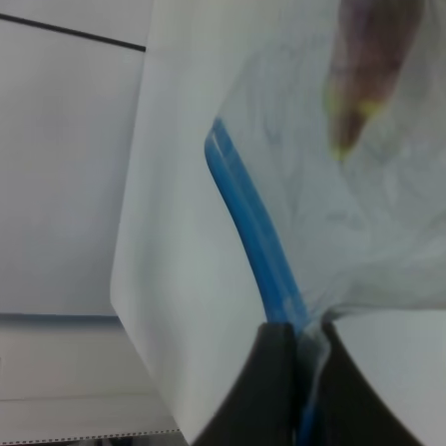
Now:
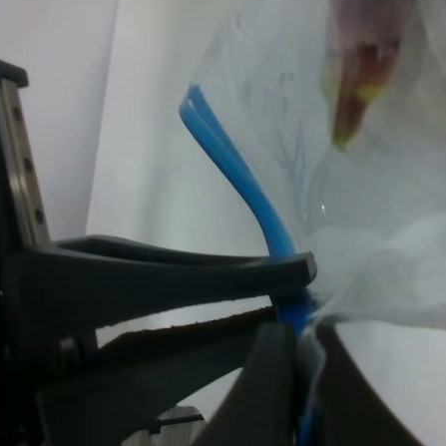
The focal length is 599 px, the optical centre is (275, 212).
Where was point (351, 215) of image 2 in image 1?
[372, 272]
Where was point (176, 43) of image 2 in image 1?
[199, 103]
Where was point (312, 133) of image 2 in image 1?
[332, 191]
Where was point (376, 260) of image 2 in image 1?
[398, 318]
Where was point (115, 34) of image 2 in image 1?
[140, 94]
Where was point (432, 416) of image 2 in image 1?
out of view
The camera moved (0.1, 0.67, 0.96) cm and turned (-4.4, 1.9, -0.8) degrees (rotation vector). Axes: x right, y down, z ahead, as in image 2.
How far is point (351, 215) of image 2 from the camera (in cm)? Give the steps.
In image 1: (372, 272)
Lens distortion: small
Corrected for the turn = (372, 272) rotated by (4.4, -1.9, 0.8) degrees = (351, 227)
Shift in y = 227 - 215 = 12 px
Pixels from centre = 227 - 212 = 15 px
Depth = (focal length * move down - pixels from centre * move ahead) / shift = (599 * 0.67 - 15 * 0.96) / 12 = (401.33 - 14.4) / 12 = 386.93 / 12 = 32.2 cm
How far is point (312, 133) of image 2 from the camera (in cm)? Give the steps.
In image 1: (332, 191)
Lens distortion: small
Corrected for the turn = (332, 191) rotated by (4.4, -1.9, 0.8) degrees = (313, 146)
Shift in y = 146 - 133 = 13 px
Pixels from centre = 146 - 212 = -66 px
Depth = (focal length * move down - pixels from centre * move ahead) / shift = (599 * 0.67 - (-66) * 0.96) / 13 = (401.33 - (-63.36)) / 13 = 464.69 / 13 = 35.7 cm
